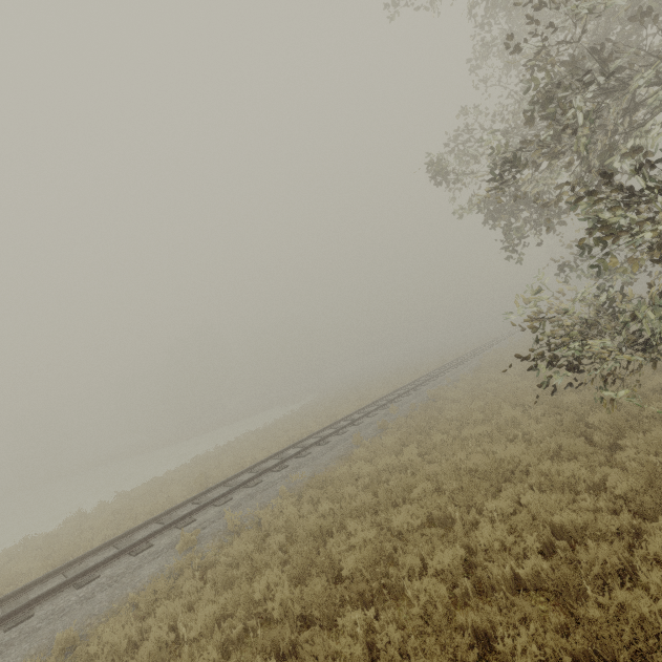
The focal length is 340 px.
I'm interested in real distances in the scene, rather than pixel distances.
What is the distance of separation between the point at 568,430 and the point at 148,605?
10730mm

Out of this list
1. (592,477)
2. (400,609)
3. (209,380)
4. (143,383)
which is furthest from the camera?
(143,383)

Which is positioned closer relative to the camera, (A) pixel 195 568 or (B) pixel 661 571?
(B) pixel 661 571

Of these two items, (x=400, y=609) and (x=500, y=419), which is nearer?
(x=400, y=609)

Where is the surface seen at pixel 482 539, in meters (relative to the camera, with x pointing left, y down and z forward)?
(-2.31, 3.20, 5.14)

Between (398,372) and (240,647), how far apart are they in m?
34.2

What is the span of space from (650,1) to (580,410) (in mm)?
10391

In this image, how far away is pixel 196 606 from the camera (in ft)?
21.2

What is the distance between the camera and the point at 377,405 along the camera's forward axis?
19.7 m

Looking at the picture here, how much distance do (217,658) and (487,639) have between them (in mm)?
3608

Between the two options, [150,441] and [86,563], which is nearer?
[86,563]

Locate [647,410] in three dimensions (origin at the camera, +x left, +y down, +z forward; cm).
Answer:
(-766, 194, 814)

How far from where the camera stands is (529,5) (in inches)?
457

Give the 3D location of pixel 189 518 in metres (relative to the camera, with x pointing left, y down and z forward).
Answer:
(4.28, 5.68, 10.12)

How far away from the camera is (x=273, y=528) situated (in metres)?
8.53

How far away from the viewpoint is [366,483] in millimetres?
9628

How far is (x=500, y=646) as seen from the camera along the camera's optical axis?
11.9 feet

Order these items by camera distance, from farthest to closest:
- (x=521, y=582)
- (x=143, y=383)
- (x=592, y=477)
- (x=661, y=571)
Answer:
(x=143, y=383) > (x=592, y=477) > (x=521, y=582) > (x=661, y=571)
